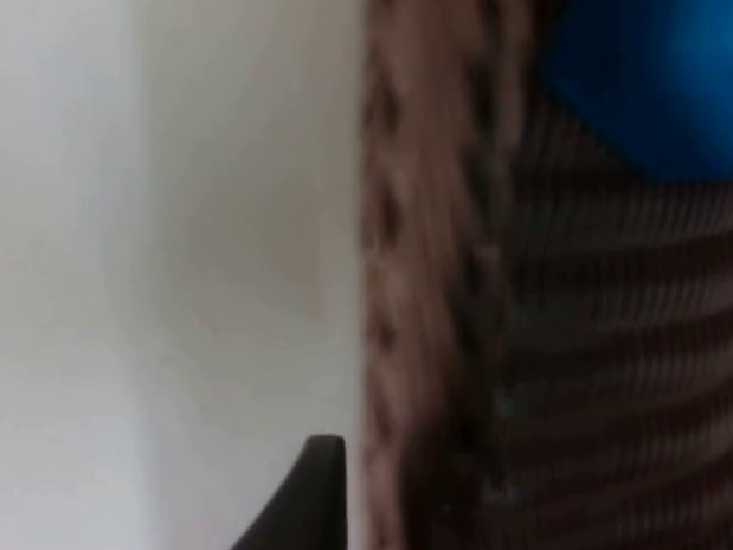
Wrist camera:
Of the point at column 668, row 497 and the point at column 283, row 178, the camera is farther from the point at column 668, row 497.
Of the point at column 579, row 423 and the point at column 432, row 72, the camera is farther from the point at column 579, row 423.
In this image, the depth of the point at column 211, row 364 is roughly 16.9 cm.
As the crow flies, the point at column 668, row 497 to the point at column 283, row 178 is 15.4 cm.
As the crow flies, the point at column 211, row 364 to the point at column 201, row 339 is 0.6 cm.
Looking through the camera, the point at column 201, row 339 is about 16.8 cm away.
